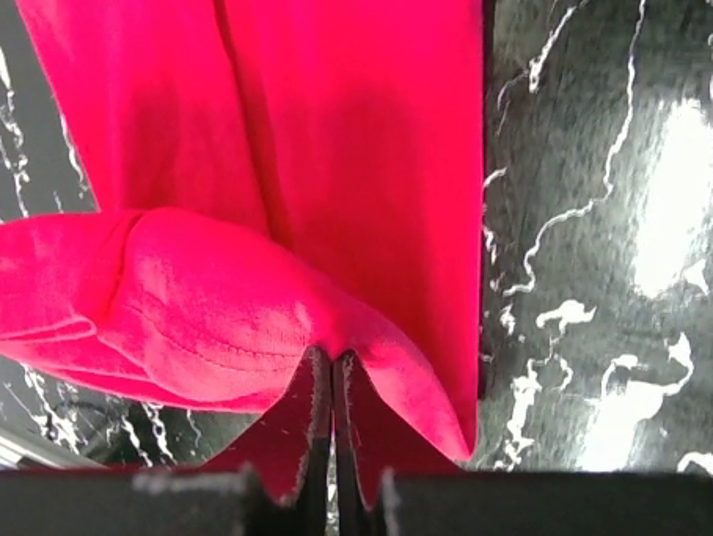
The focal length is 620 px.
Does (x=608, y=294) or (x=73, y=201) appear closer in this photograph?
(x=608, y=294)

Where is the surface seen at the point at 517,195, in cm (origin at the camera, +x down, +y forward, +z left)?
(-2.6, 22.7, -5.9)

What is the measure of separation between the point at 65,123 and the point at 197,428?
0.22 m

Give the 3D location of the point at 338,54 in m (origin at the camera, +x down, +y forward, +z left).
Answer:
(-0.074, 0.213, 0.006)

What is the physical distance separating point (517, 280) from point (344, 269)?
0.233 ft

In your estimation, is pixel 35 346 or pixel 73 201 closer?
pixel 35 346

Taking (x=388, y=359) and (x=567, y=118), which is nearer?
(x=388, y=359)

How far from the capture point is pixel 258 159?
258 mm

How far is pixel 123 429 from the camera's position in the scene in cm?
48.3

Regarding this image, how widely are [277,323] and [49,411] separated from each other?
0.46 m

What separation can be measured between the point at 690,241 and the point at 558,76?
7.1 centimetres

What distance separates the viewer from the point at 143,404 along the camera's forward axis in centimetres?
44.3

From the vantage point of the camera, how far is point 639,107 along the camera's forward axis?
0.19 meters

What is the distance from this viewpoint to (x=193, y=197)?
0.28 m

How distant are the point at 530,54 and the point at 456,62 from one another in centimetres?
2.3

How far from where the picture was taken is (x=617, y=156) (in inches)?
8.03

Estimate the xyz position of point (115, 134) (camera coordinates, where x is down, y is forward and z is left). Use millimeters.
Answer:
(-62, 282, 112)

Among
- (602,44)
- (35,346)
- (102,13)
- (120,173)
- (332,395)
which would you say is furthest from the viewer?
(120,173)

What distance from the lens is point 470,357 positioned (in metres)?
0.27

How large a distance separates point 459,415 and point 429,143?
13.5cm

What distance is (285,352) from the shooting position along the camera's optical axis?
0.536ft

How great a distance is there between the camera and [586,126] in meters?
0.20

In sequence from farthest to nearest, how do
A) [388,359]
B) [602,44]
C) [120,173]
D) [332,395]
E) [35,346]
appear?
[120,173] → [35,346] → [602,44] → [388,359] → [332,395]
